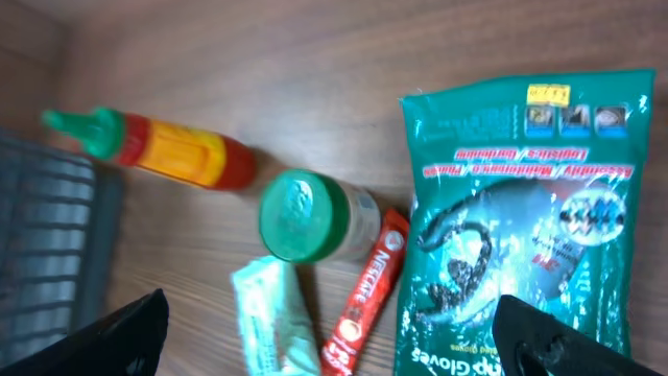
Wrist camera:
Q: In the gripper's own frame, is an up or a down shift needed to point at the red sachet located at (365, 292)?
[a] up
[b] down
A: b
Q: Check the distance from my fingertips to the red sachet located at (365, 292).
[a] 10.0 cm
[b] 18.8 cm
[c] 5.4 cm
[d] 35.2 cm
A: b
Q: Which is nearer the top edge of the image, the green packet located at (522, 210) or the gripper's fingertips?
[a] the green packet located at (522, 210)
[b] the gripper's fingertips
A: a
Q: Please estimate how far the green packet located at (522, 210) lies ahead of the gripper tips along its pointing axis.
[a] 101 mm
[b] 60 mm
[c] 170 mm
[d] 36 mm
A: a
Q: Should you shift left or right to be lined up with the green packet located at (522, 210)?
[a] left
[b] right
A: b
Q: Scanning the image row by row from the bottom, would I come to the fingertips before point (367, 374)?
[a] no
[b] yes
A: a
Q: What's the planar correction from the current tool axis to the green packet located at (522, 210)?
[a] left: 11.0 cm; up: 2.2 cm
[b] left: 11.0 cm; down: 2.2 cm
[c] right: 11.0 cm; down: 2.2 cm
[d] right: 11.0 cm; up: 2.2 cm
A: c
